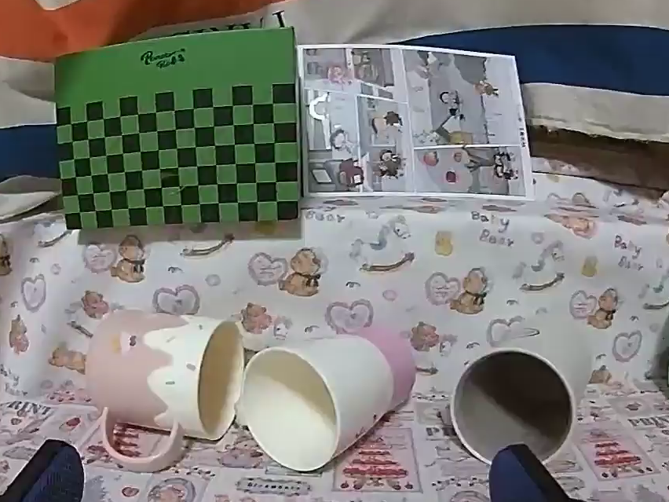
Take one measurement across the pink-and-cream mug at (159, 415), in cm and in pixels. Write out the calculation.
True size ≈ 10.1 cm
Endpoints: (154, 471), (169, 315)
Size in pixels = √((169 - 154)² + (471 - 315)²) = 157 px
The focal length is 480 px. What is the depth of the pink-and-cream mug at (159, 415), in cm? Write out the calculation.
Distance from the camera = focal length × true size / size in pixels = 480 × 10.1 / 157 = 30.9 cm
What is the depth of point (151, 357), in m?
0.295
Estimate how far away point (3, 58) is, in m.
0.333
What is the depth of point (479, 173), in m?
0.419
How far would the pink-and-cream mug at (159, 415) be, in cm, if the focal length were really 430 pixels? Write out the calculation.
Distance from the camera = focal length × true size / size in pixels = 430 × 10.1 / 157 = 27.7 cm
